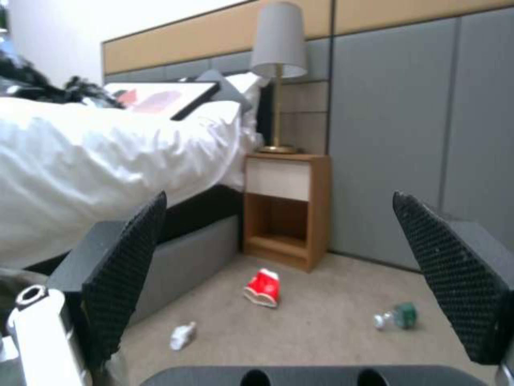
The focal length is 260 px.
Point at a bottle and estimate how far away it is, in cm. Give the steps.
Position in the image: (402, 317)
Edge pixels: (373, 317), (416, 315)
Apparent span = √((416 − 373)² + (317 − 315)²) = 43 px
Actual span ≈ 14.5 cm
Distance = focal length × actual span ÷ apparent span = 260 × 14.5 ÷ 43 = 87.7 cm
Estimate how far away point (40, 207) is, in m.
0.605
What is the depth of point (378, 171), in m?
1.322
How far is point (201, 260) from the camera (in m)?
1.168
